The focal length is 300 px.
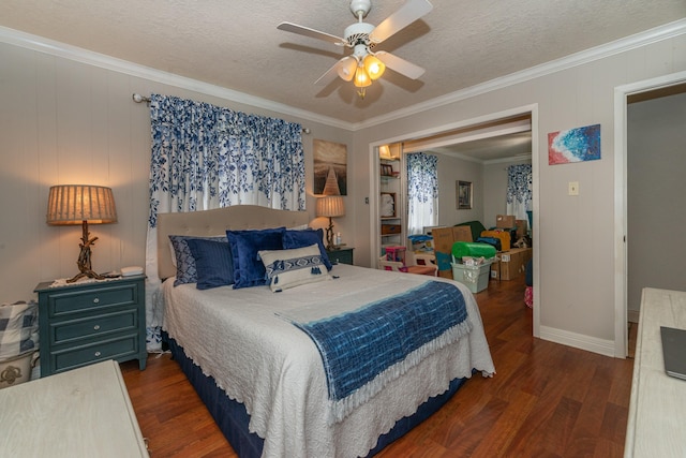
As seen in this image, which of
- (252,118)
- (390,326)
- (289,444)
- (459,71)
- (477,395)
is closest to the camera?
(289,444)

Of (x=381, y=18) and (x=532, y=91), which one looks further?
(x=532, y=91)

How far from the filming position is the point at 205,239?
101 inches

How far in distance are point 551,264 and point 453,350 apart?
1584mm

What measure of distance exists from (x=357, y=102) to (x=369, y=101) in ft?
0.47

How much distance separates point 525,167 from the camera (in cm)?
695

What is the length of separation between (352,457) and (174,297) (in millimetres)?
1740

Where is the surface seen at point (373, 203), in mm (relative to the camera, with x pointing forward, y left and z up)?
(4434, -447, 377)

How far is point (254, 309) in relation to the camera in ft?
5.79

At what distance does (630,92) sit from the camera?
243 cm

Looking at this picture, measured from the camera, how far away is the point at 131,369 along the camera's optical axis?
2.45 m

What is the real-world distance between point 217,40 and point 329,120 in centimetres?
208

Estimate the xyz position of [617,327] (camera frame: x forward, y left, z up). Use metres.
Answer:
(2.52, -2.29, -0.82)

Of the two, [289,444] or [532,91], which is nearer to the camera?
[289,444]

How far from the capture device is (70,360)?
6.99ft

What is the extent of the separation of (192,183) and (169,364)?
64.9 inches

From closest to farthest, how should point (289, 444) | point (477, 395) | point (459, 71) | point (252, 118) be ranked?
1. point (289, 444)
2. point (477, 395)
3. point (459, 71)
4. point (252, 118)

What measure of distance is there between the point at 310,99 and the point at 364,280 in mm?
2289

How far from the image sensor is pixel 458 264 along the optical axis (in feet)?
15.7

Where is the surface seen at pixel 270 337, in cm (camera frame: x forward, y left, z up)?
(138, 33, -49)

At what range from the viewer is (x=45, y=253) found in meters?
2.36

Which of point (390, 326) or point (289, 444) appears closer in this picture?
point (289, 444)

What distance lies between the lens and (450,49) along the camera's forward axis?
8.21 feet
